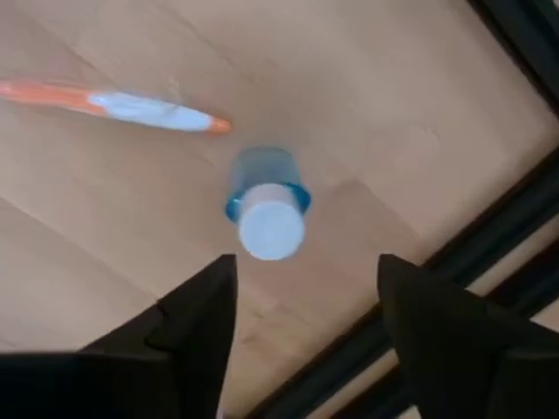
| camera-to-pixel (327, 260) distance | 24.1cm |
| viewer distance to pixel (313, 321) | 26.0cm |
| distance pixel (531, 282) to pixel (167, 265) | 23.0cm |
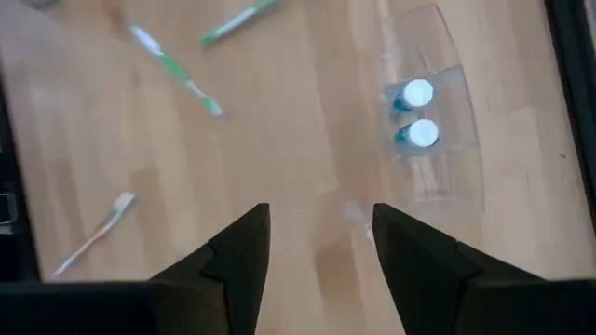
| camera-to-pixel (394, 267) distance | 8.9cm |
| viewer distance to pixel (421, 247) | 7.4cm |
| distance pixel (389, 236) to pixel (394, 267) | 0.9cm |
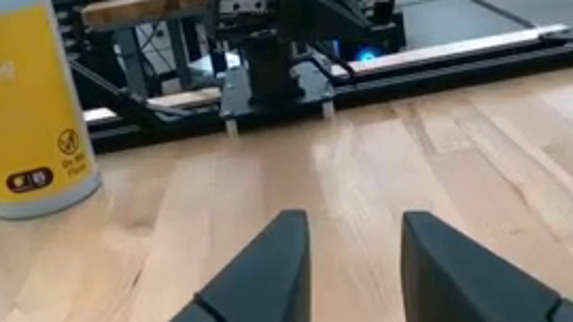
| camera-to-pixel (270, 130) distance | 73.8cm |
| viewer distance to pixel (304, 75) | 79.5cm |
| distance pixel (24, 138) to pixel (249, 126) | 23.8cm |
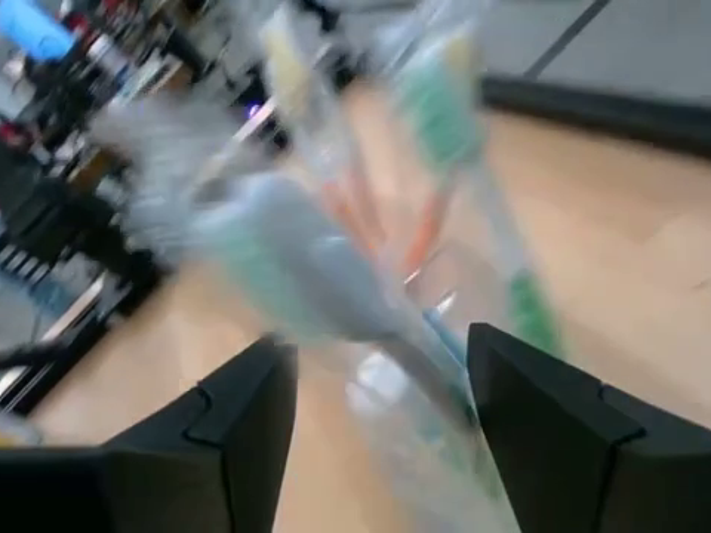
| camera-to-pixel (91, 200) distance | 53.6cm |
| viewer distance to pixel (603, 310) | 22.3cm |
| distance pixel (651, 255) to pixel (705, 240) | 2.1cm |
